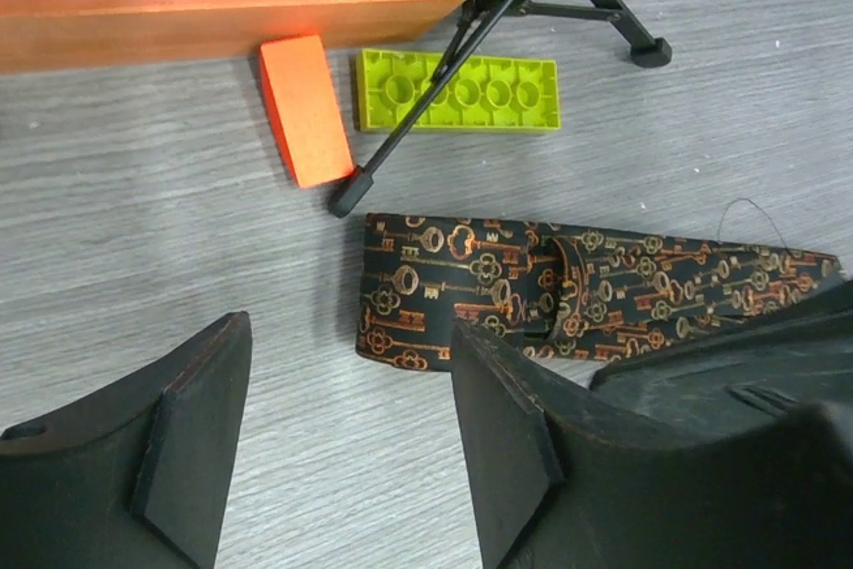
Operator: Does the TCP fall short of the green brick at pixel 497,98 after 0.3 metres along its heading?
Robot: No.
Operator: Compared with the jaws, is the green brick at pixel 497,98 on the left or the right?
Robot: From what I can see, right.
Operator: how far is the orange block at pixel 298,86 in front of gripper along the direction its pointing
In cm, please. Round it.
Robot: The orange block at pixel 298,86: 10 centimetres.
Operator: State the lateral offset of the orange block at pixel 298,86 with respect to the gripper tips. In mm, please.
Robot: 19 millimetres to the left, approximately.
